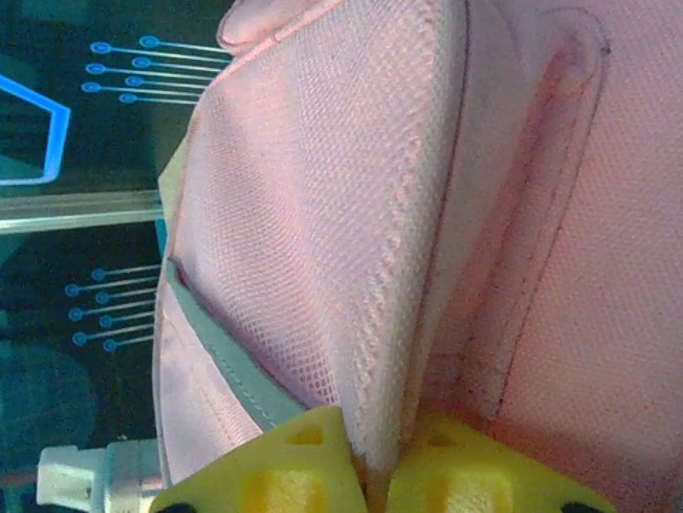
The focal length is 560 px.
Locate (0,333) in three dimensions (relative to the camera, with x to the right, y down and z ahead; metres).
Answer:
(-0.472, 0.106, 0.795)

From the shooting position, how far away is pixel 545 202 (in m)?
0.093

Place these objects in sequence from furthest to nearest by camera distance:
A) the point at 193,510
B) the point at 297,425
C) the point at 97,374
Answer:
the point at 97,374 → the point at 297,425 → the point at 193,510

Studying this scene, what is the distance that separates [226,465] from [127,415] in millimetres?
858

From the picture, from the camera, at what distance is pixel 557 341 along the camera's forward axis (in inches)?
3.59

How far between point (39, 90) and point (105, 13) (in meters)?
0.143

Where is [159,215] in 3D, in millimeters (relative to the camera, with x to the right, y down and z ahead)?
(-294, -67, 914)

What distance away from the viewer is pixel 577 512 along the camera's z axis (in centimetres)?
6.0

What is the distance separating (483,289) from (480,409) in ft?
0.069

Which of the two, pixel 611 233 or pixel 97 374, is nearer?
pixel 611 233

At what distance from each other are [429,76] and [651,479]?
69 mm

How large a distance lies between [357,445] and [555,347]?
0.125 feet

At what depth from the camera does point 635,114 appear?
0.284 feet

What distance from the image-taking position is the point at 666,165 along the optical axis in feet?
0.273

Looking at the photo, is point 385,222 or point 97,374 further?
point 97,374

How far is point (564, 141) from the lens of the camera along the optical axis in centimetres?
9.2

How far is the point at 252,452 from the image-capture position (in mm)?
78

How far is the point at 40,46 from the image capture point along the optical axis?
19.25 inches

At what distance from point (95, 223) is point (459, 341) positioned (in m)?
0.874

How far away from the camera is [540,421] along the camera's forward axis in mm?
92

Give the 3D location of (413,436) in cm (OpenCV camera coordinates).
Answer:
(1.1, 2.7, 8.3)

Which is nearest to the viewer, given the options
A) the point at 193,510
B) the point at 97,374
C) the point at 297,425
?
the point at 193,510
